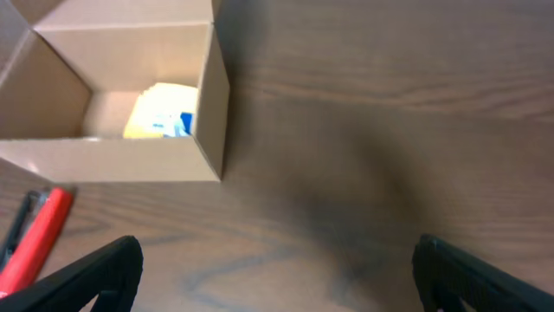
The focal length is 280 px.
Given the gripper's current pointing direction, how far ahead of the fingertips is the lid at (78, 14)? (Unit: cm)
Approximately 26.1 cm.

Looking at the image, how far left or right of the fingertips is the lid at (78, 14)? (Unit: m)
0.213 m to the left to line up with the lid at (78, 14).

